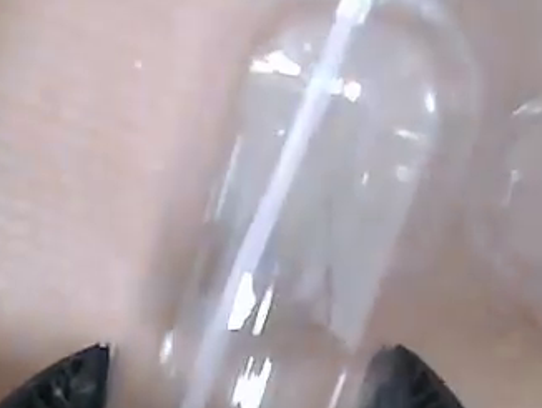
Distance of the cardboard box near (2,100) from camera < 20 centimeters? (Y/N)

Y.

Tell me the distance between the camera and pixel (120,312). Use centimetres. A rough figure will do.

Around 15 centimeters.

what's the real distance pixel (273,237) to the cardboard box near (2,100)
Use centimetres. A rough figure will do.

Around 6 centimeters.

Measure how far pixel (117,67) and pixel (374,278) are from each other. Use centimetres. A rough figure will do.

Around 6 centimeters.

At what distance from the camera does the capped bottle near (310,184) appear? Use centimetres. A rough figure will do.

Around 14 centimeters.

Could you estimate how far pixel (117,67) is from the camera? Use centimetres. A rough figure will do.

Around 14 centimeters.

